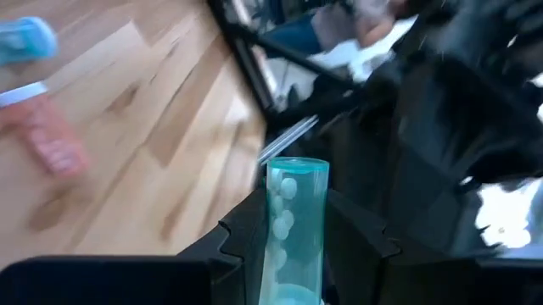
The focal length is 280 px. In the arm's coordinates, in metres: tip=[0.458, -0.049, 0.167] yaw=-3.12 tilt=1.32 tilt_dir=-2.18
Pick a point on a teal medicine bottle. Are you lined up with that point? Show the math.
Teal medicine bottle: pixel (291, 222)
Spot straight below the gripper: (22, 245)
Error right in the picture ≈ -0.013 m, after correcting for the viewing angle (in raw pixels, the point is right of the landing spot)
Error up in the picture ≈ -0.012 m, after correcting for the viewing angle (in raw pixels, the point is above the landing spot)
Picture right, in the arm's axes = (cos(yaw), sin(yaw)) = (cos(-3.12), sin(-3.12)) = (-1.000, -0.022)
Picture up, in the arm's axes = (-sin(yaw), cos(yaw)) = (0.022, -1.000)
Move = error right × picture right + error up × picture up = -0.013 × (-1.000, -0.022) + (-0.012) × (0.022, -1.000) = (0.013, 0.012) m
Goal = tip + move = (0.458, -0.049) + (0.013, 0.012) = (0.471, -0.037) m
Length of the move = √(0.013² + 0.012²) = 0.018 m
Lined up (within 0.02 m)? 0.018 < 0.02, so yes
